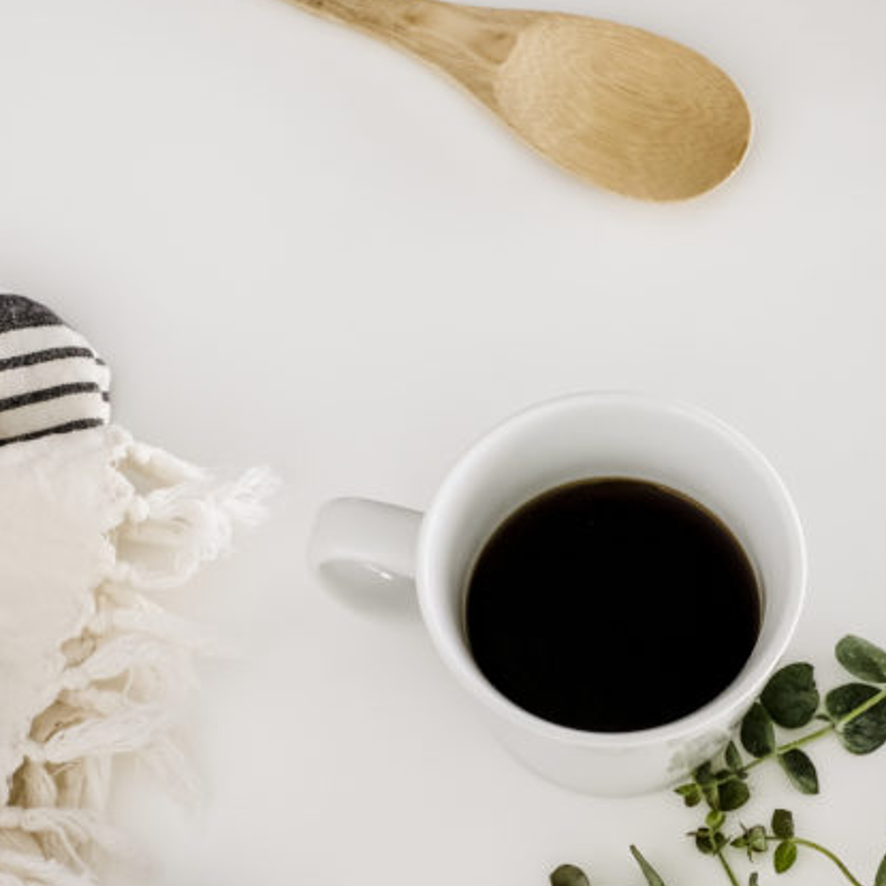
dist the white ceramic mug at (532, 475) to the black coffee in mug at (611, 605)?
1.6 in
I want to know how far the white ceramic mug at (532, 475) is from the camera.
18.4 in
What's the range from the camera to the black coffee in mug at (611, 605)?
18.9 in
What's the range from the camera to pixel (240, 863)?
20.2 in
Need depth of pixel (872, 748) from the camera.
19.6 in
